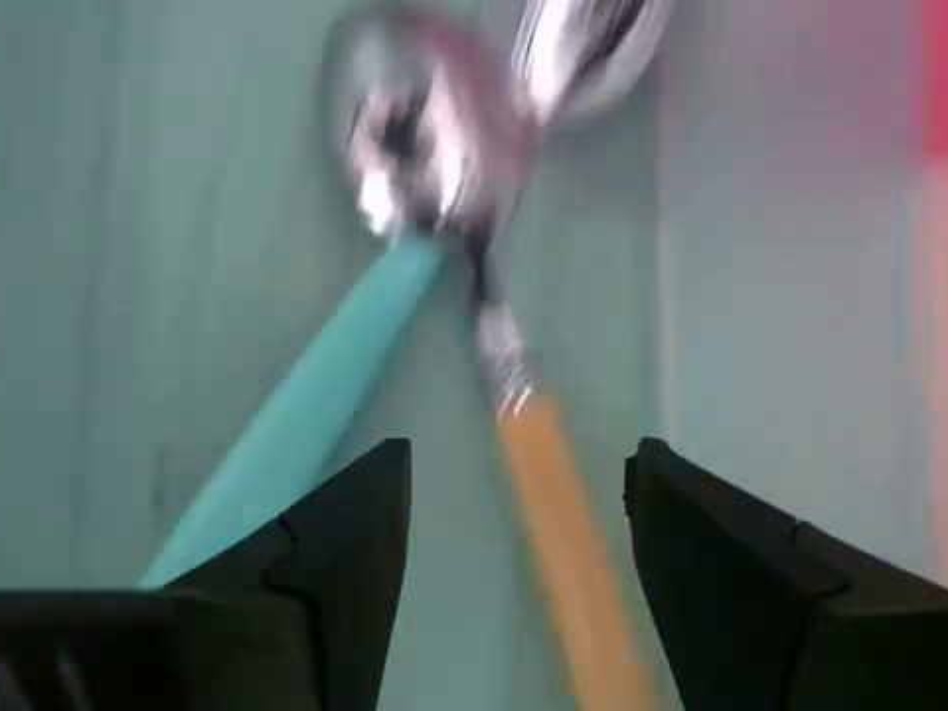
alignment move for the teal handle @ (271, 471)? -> 4.9 centimeters to the left and 1.2 centimeters down should do it.
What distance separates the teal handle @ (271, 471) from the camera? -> Maybe 13.2 centimeters.
